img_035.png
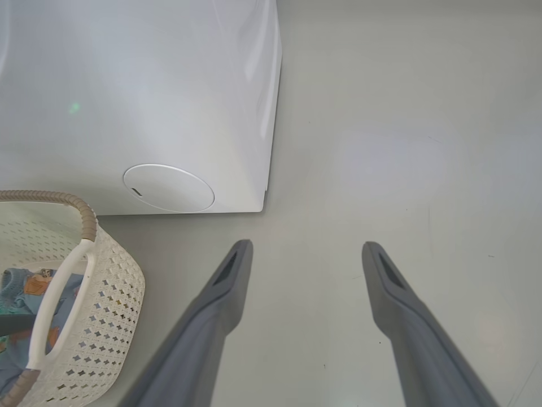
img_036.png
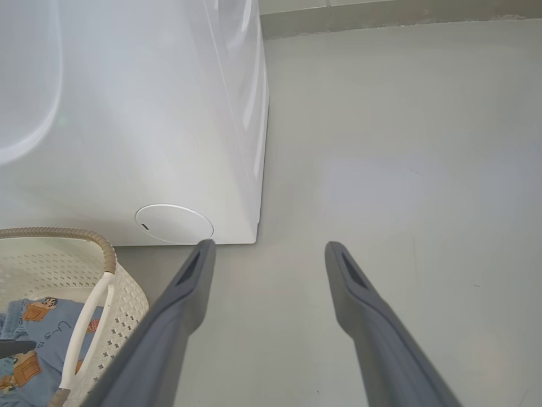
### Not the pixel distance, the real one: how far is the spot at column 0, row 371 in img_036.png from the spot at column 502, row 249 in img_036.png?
about 65.0 cm

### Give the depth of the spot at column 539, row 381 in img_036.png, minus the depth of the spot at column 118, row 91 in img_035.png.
5.1 cm

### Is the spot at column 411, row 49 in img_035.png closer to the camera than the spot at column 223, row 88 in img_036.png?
no

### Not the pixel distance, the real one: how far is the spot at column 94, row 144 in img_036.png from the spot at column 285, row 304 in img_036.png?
about 28.6 cm

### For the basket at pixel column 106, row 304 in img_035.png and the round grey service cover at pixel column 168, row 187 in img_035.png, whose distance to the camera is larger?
the round grey service cover

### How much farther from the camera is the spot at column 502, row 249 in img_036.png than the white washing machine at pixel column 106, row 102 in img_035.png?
13.2 cm

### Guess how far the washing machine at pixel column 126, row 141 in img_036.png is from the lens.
about 24.7 cm

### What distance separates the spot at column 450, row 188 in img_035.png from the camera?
about 37.8 cm

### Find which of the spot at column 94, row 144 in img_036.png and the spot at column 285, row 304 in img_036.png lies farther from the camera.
the spot at column 285, row 304 in img_036.png

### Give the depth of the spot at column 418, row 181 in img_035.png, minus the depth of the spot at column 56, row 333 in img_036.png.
7.8 cm

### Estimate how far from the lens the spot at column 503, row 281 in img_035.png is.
about 30.3 cm

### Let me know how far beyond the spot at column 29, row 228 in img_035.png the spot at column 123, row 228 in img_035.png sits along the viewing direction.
about 6.7 cm

